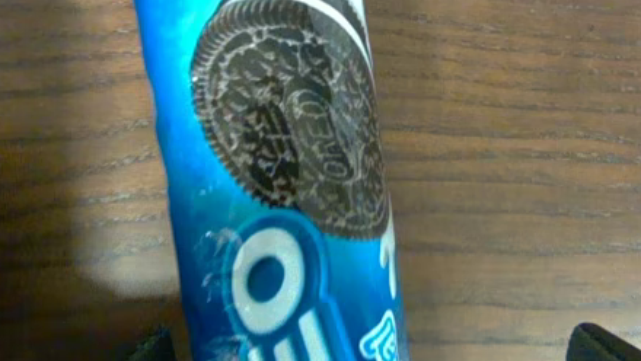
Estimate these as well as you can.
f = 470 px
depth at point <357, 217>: 82 mm
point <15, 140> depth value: 115 mm
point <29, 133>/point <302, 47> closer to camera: point <302, 47>
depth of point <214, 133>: 78 mm
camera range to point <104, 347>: 117 mm
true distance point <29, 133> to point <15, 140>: 4 mm
